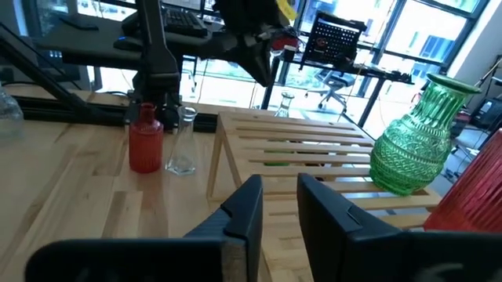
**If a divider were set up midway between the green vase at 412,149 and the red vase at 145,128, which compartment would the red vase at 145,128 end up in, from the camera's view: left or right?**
left

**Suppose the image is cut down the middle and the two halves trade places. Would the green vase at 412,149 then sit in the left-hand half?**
yes

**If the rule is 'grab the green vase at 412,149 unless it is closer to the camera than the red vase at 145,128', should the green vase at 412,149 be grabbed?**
no

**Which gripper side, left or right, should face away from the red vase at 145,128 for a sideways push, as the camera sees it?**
right

